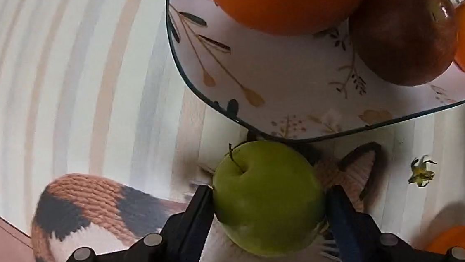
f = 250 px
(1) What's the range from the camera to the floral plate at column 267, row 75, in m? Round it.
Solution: Around 0.14 metres
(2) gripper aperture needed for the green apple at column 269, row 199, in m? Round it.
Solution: Around 0.05 metres
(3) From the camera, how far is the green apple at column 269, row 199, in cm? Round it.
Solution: Around 10 centimetres
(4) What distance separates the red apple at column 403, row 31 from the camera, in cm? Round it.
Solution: Around 10 centimetres
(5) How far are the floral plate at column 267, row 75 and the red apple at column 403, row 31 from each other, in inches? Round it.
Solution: Around 3 inches
